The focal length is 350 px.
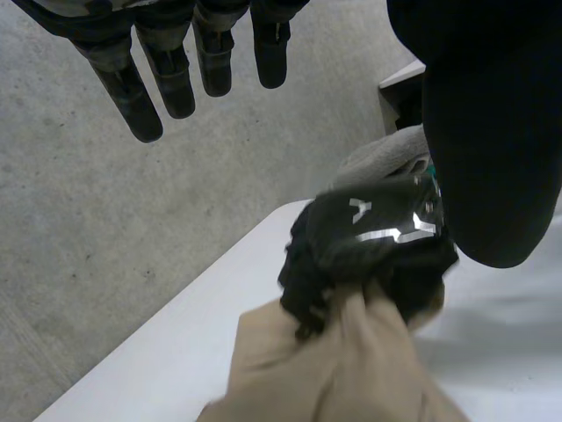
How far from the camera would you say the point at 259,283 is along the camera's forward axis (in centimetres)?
61.0

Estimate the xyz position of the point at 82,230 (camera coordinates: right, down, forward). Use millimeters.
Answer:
(-355, 30, 609)

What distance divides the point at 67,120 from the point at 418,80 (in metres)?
1.570

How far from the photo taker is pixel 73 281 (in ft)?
1.933

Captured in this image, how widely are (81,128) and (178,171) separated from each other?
0.210 m

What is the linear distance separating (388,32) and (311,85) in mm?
952

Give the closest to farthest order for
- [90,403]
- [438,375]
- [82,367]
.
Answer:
[438,375], [90,403], [82,367]

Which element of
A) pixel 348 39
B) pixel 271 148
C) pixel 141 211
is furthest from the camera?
pixel 348 39

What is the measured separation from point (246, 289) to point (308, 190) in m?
0.588

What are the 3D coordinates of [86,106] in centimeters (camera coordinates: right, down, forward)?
(-36.5, -20.0, 64.0)

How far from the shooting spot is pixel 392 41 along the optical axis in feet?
6.204

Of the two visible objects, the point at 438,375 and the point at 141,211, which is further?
the point at 141,211

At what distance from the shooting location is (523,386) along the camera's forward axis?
26.5 centimetres

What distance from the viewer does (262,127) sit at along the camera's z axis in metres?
1.003

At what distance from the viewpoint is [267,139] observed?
101.3 centimetres

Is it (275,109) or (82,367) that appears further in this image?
(275,109)

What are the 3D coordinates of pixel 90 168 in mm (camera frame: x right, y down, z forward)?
(-354, -84, 632)

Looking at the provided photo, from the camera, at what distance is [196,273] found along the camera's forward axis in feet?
2.548

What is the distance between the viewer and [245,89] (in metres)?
0.971

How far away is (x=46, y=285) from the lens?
0.559 meters

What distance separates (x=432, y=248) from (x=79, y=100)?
668 mm

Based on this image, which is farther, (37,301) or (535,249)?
(37,301)

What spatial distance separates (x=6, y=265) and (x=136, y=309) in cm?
22.7
